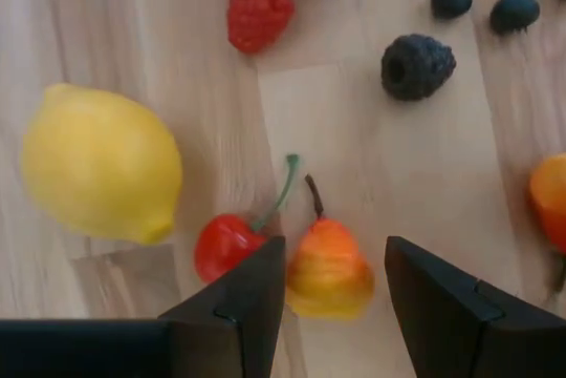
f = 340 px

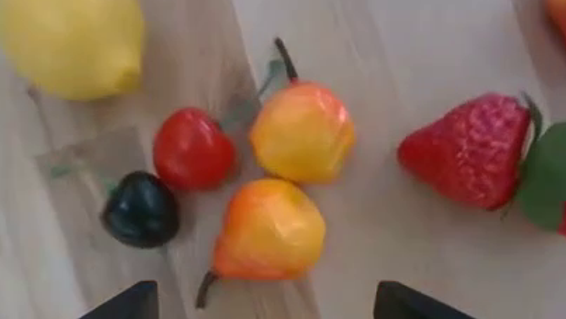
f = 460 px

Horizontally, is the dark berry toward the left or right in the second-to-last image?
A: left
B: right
B
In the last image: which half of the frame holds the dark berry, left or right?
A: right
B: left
B
